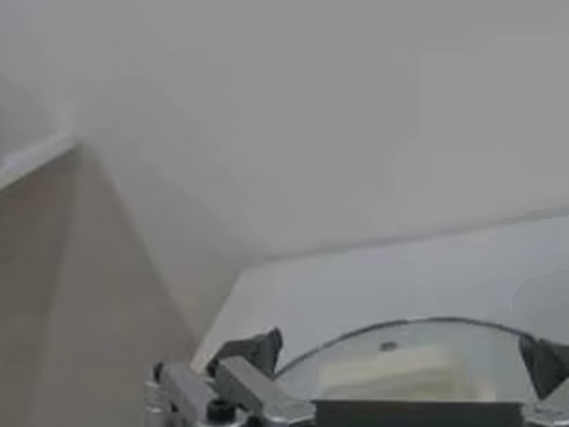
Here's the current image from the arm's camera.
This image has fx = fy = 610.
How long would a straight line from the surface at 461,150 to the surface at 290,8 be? 246 millimeters
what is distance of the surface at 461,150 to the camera 668 millimeters
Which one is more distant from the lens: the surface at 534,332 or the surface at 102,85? The surface at 102,85
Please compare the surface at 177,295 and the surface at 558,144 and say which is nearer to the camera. The surface at 558,144
